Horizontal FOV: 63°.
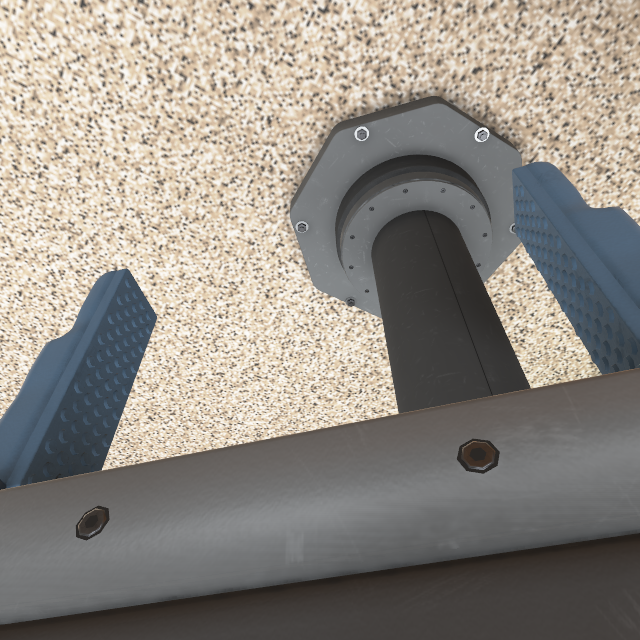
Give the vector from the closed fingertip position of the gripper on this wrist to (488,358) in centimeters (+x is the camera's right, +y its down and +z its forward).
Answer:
(20.3, 6.7, 47.7)

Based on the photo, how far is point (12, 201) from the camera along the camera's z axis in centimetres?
105.5

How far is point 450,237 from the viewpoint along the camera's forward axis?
2.843 feet

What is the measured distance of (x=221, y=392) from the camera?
1409 mm

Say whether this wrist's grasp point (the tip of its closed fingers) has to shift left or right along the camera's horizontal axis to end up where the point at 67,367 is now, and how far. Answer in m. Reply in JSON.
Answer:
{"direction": "left", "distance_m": 0.059}

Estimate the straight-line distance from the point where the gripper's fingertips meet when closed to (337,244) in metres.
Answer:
0.872

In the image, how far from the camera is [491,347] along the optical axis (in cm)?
65.0

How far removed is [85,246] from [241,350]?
42.9cm

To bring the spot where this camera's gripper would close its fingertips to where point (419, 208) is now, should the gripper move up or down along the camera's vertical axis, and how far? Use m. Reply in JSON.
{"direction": "up", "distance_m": 0.176}

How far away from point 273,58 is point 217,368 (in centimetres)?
75.4

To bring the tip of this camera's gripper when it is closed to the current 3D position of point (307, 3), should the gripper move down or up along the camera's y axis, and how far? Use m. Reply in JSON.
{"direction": "up", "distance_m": 0.490}

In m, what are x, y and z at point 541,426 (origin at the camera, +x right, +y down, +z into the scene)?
(0.026, 0.013, 0.062)

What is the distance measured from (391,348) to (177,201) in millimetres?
573

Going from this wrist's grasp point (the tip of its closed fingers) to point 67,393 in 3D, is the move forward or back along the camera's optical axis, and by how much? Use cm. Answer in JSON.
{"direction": "back", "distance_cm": 3.6}

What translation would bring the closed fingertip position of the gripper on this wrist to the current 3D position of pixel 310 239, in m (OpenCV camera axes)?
(-0.019, -0.143, 0.915)

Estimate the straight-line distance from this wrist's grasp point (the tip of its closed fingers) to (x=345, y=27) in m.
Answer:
0.856

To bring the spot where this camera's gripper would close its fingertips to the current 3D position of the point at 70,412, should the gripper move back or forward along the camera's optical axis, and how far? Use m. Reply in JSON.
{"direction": "back", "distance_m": 0.038}

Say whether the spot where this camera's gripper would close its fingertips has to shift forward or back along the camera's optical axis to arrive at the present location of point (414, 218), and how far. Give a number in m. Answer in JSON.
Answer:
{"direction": "forward", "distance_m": 0.755}

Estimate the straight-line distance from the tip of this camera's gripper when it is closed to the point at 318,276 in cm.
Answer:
97.5

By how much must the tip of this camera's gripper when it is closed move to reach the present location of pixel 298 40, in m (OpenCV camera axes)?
(-0.035, -0.448, 0.729)
